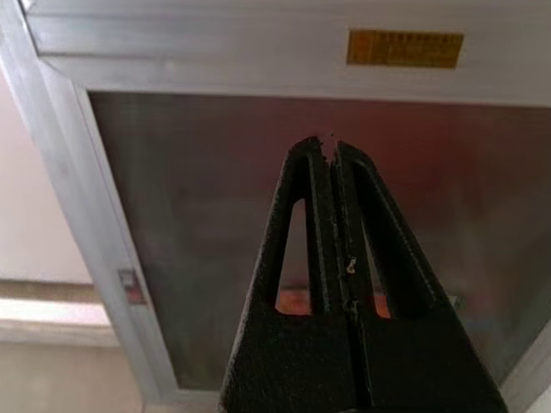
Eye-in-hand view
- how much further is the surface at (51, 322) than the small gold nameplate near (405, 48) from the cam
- Something like 79.2 cm.
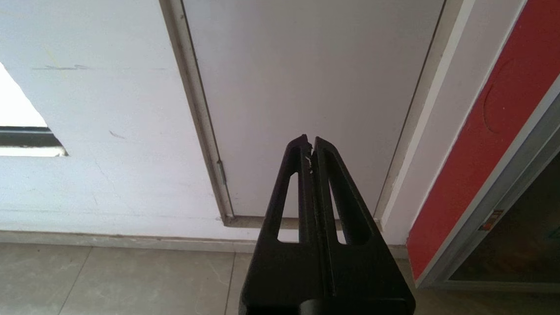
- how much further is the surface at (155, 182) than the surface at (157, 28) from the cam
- Something like 35.5 cm.
